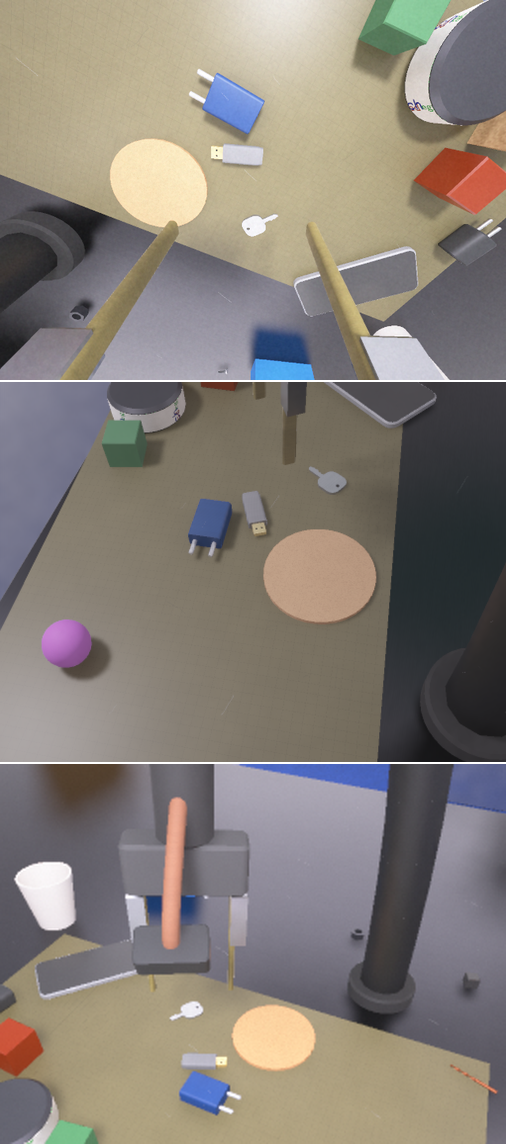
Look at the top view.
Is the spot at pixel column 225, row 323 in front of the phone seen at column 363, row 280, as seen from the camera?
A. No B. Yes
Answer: A. No
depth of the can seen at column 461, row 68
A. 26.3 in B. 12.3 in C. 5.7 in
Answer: C. 5.7 in
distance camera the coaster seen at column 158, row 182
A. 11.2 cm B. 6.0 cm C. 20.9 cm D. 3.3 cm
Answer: C. 20.9 cm
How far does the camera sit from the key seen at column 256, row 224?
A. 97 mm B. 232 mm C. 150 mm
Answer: B. 232 mm
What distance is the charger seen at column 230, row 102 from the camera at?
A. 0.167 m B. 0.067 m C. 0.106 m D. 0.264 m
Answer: A. 0.167 m
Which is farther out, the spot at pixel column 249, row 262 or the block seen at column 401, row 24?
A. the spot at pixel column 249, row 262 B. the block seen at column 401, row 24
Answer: A. the spot at pixel column 249, row 262
